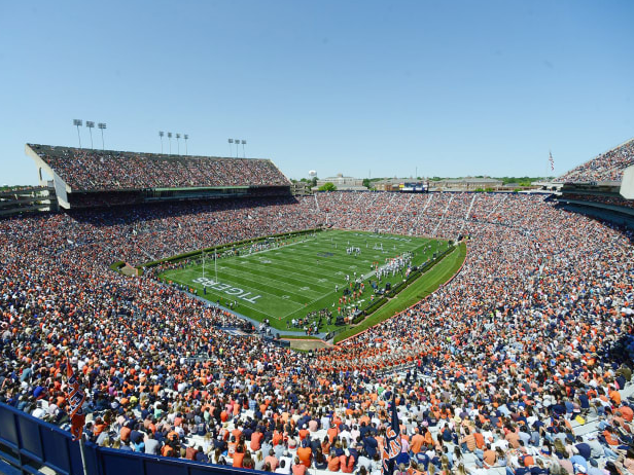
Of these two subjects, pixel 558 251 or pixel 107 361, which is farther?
pixel 558 251

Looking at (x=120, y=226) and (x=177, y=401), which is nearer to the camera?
(x=177, y=401)

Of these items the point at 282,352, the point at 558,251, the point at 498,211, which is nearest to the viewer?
the point at 282,352

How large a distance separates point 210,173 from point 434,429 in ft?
203

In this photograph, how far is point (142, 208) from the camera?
5080 centimetres

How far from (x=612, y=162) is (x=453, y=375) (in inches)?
1660

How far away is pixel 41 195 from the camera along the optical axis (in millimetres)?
41808

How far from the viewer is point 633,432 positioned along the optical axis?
8098mm

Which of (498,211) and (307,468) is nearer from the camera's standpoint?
(307,468)

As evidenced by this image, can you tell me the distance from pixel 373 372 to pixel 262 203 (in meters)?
55.9

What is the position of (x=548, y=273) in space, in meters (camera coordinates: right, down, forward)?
(16.28, 2.57, 24.20)

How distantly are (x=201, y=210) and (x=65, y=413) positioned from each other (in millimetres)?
50169

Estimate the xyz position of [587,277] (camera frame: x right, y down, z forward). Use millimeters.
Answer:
(16671, 2440, 21176)

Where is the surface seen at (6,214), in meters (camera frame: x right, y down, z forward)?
(-33.19, -2.49, 37.02)

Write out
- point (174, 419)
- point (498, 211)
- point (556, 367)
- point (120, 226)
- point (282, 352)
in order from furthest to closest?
point (498, 211) > point (120, 226) > point (282, 352) > point (556, 367) > point (174, 419)

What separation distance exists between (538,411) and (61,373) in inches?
581

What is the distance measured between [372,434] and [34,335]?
535 inches

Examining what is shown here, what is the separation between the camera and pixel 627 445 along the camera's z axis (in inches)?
290

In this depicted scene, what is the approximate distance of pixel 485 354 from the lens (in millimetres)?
15824

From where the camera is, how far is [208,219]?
174ft

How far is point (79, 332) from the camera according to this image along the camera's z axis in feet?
50.0

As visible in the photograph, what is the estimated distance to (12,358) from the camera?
11890mm

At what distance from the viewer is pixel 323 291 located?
3215 cm
